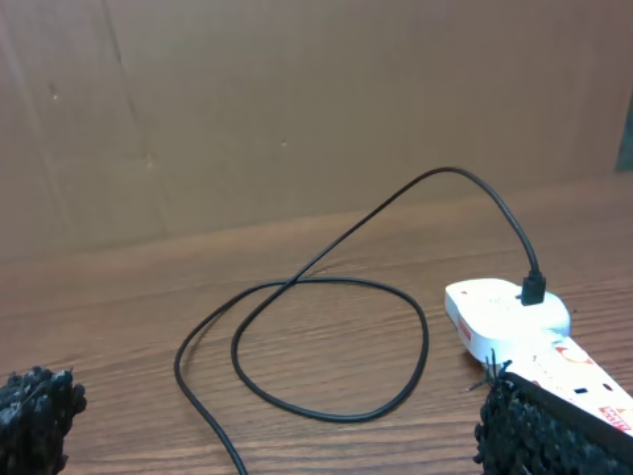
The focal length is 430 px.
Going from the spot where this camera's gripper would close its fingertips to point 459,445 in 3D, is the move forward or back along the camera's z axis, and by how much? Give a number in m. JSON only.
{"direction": "forward", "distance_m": 0.191}

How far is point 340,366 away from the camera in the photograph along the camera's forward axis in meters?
0.360

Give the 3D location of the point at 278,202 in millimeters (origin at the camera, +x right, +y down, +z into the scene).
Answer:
(-57, -52, 630)

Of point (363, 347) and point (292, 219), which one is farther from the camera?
point (292, 219)

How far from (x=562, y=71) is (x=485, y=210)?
0.206 metres

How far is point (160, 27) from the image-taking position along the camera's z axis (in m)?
0.521

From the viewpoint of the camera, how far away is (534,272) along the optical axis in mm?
303

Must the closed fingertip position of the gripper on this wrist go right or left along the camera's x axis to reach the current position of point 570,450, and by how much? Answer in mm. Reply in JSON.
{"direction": "right", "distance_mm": 49}

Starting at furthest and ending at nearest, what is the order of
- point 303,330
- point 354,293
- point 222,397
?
1. point 354,293
2. point 303,330
3. point 222,397

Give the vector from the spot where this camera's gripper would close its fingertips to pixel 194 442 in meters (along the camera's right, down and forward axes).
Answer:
(-0.081, 0.115, 0.211)

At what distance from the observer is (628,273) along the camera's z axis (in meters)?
0.430

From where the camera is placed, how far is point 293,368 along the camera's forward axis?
362mm

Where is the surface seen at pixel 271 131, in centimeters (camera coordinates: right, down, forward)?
(-6.4, -14.6, 58.7)

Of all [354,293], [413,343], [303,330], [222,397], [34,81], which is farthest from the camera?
[34,81]

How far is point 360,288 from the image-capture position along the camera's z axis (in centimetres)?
45.9

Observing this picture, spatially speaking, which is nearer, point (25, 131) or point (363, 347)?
point (363, 347)

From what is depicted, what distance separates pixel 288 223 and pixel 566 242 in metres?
0.345

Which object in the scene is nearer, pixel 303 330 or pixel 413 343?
pixel 413 343

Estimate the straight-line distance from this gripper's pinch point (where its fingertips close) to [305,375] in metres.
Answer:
0.272

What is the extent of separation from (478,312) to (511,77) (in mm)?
398

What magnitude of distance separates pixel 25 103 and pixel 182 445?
1.654 feet

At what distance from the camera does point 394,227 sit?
0.577m

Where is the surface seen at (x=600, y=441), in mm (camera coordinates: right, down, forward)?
(42, 31, 68)

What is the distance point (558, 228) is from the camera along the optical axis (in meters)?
0.523

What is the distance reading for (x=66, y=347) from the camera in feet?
1.380

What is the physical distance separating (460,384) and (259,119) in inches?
16.23

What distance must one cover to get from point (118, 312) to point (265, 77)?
34.6 centimetres
